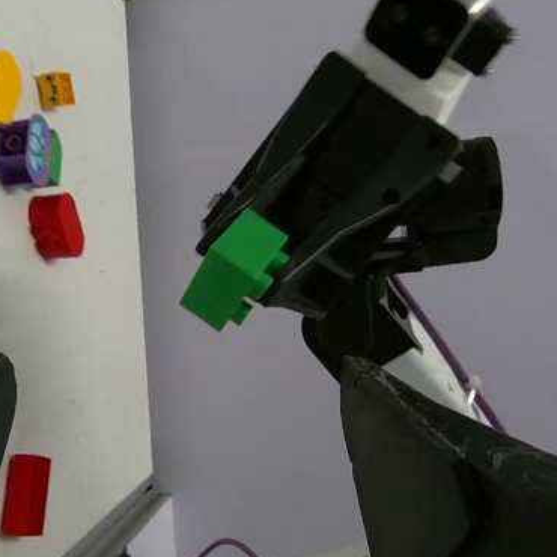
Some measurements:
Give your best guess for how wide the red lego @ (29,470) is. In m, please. Approximately 0.032 m.
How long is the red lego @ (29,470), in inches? Approximately 2.5 in.
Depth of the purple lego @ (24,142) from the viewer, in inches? Somewhere near 19.4 in.
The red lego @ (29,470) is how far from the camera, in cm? Depth: 48.4 cm.
